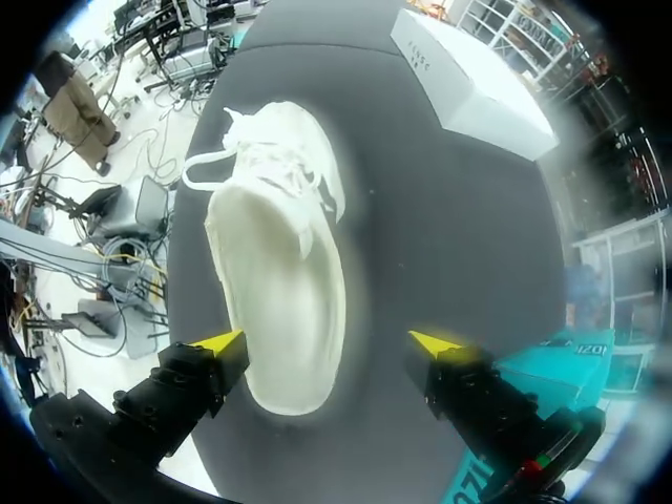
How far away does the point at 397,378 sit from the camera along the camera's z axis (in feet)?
0.693

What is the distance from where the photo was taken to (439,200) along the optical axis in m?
0.255

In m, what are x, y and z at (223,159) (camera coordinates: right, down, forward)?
(-0.133, -0.119, 0.236)

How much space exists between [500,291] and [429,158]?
214mm

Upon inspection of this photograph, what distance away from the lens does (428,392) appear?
7.2 cm

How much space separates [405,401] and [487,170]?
0.363 m

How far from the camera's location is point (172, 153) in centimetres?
101.0

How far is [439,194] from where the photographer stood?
256 mm

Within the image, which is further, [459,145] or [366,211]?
[459,145]

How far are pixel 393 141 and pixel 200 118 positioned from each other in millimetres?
288

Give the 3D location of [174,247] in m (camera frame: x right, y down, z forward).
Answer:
(-0.180, -0.009, 0.213)

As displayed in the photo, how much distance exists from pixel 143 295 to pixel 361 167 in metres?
1.021

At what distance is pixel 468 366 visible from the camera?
0.064m

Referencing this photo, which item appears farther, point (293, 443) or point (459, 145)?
point (459, 145)

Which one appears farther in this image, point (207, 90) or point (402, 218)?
point (207, 90)

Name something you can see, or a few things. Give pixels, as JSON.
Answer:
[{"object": "shoe", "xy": [278, 294]}]

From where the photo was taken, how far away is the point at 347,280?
0.224 meters

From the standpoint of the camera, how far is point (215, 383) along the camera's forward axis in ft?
0.218
